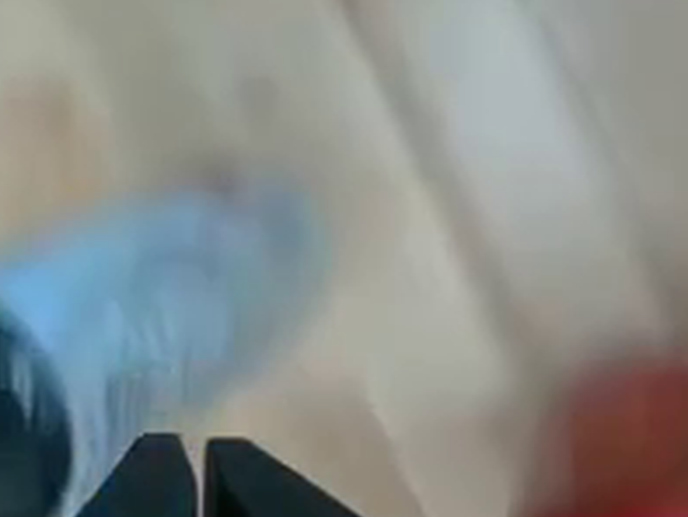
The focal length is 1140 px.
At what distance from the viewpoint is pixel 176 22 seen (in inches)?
13.48

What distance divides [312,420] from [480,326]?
6.0cm

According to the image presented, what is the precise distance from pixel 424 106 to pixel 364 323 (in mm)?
65

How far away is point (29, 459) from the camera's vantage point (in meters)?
0.204

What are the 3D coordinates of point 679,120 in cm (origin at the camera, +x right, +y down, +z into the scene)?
(8.2, -3.4, 31.1)

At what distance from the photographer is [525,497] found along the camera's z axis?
0.342 meters

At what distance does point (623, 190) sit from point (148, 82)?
140 mm

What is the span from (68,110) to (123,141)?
0.022 metres

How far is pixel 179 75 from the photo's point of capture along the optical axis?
34.5 cm

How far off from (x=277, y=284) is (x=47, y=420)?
0.358 ft

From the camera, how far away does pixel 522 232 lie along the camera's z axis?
1.075 feet

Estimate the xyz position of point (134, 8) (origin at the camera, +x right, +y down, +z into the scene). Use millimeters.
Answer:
(-64, -76, 345)

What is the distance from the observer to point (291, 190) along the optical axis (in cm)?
34.3

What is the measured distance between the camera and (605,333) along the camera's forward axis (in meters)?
0.327

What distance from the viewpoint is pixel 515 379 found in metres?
0.336

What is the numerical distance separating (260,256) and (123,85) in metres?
0.092

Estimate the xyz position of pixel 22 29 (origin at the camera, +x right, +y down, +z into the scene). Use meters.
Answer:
(-0.103, -0.074, 0.357)

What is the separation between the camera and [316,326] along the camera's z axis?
13.77 inches
